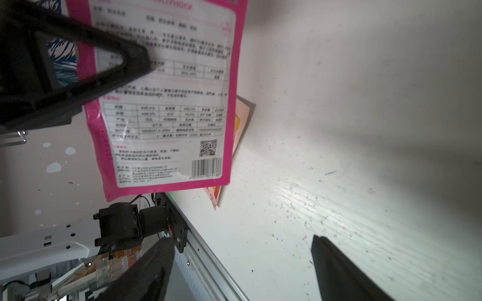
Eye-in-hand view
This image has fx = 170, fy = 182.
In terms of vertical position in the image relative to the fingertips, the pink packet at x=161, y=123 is further up.
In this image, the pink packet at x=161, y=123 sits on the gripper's left.
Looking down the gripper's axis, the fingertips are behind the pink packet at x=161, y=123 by 5.4cm.
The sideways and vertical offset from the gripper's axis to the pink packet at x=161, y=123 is 5.9cm to the left and 4.8cm up.
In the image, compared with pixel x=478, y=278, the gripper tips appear higher.
